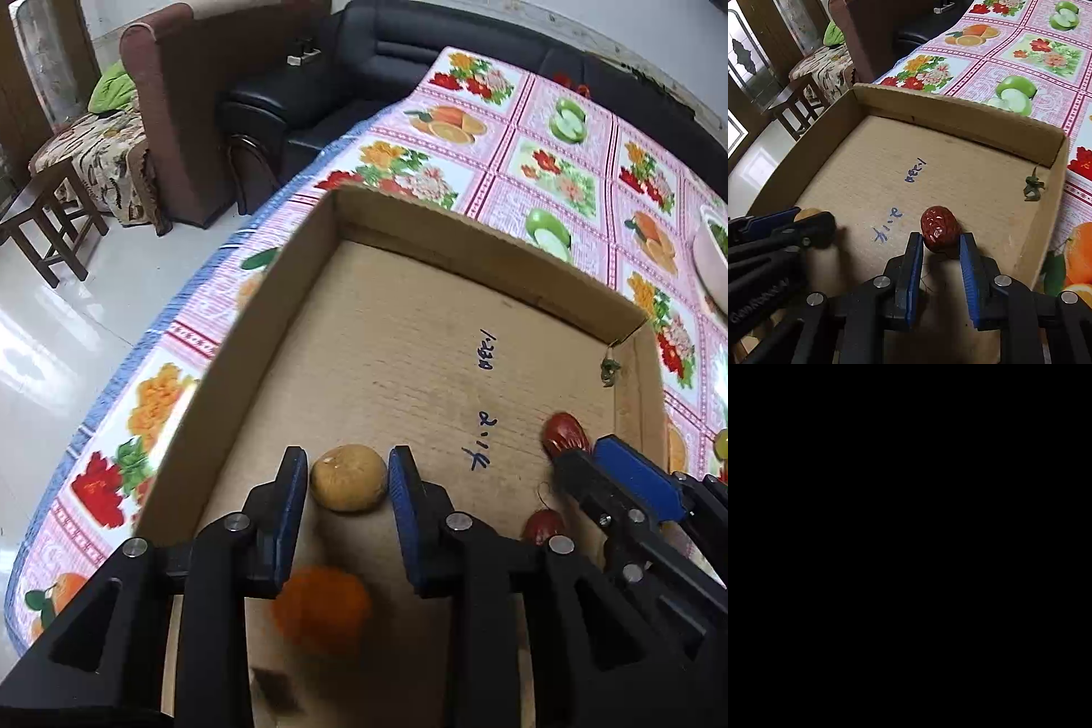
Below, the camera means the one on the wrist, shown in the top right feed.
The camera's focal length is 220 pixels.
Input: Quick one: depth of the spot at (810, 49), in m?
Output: 2.455
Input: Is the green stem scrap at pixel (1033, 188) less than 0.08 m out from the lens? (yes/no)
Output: no
